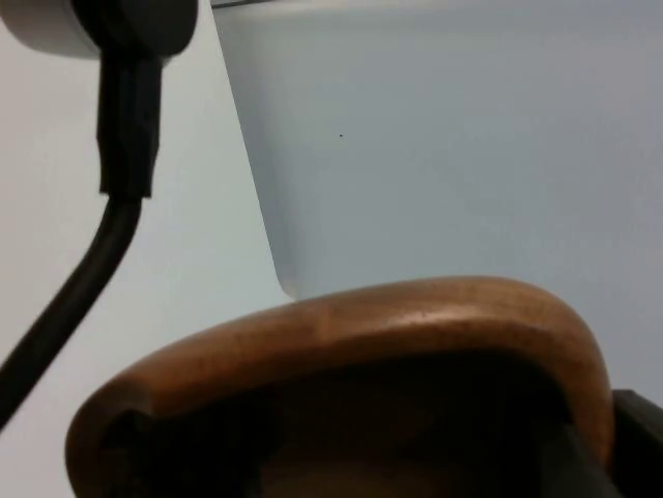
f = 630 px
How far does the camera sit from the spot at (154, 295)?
Roughly 17.9 inches from the viewpoint.

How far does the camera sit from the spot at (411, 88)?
Roughly 18.7 inches from the viewpoint.

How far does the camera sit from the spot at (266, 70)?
Roughly 20.7 inches from the viewpoint.

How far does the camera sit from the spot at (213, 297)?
Roughly 20.4 inches from the viewpoint.

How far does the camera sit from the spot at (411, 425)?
Roughly 5.1 inches from the viewpoint.

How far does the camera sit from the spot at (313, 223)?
Roughly 23.0 inches from the viewpoint.

